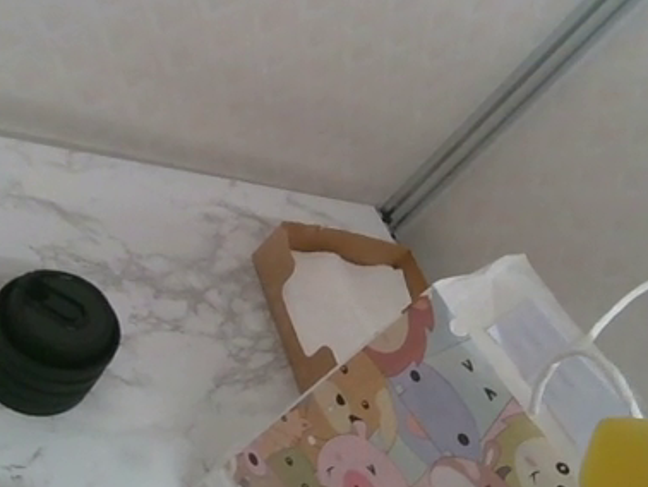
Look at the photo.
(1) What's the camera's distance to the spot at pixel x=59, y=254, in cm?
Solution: 54.4 centimetres
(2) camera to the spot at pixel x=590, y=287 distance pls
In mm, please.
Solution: 818 millimetres
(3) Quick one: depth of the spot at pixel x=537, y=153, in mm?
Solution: 879 millimetres
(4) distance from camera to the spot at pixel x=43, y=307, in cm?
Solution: 42.7 centimetres
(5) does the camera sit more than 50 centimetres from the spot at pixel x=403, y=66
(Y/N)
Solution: Y
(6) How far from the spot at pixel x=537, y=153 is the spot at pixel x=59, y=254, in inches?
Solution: 23.8 inches
